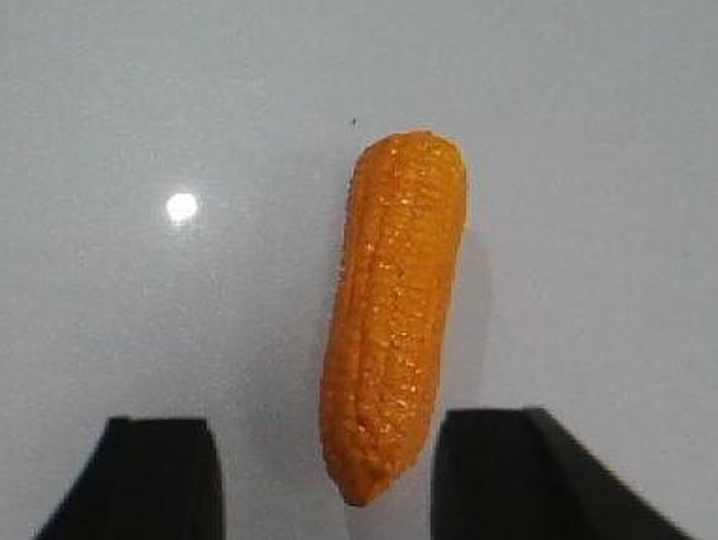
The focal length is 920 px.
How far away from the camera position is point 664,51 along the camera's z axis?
16.14 inches

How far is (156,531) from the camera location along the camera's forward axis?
0.089m

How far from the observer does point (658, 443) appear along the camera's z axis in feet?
1.091

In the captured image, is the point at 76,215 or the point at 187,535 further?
the point at 76,215

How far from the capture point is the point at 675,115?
1.294 ft

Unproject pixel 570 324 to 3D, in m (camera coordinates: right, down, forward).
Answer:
(0.079, 0.020, 0.353)

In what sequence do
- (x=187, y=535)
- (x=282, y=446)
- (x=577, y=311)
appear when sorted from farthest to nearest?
1. (x=577, y=311)
2. (x=282, y=446)
3. (x=187, y=535)

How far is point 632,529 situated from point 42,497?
27.8 centimetres

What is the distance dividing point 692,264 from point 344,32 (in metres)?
0.178

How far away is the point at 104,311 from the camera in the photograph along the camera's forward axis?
35.6 centimetres

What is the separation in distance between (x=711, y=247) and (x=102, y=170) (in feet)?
0.810

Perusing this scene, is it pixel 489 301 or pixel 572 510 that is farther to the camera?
pixel 489 301

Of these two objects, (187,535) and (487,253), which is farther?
(487,253)

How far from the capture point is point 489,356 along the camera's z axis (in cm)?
34.7

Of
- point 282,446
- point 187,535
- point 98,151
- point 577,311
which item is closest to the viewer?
point 187,535

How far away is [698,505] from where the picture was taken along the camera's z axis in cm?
32.3

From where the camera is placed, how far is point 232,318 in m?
0.354

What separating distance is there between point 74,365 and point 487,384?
154 millimetres

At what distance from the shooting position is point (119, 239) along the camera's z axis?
0.370 m

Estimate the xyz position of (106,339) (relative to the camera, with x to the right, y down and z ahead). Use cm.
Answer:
(-9.7, 2.7, 35.1)

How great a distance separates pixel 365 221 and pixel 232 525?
114 mm

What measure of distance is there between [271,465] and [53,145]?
6.71 inches

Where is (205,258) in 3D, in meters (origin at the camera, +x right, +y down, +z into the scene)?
(-0.061, -0.004, 0.366)
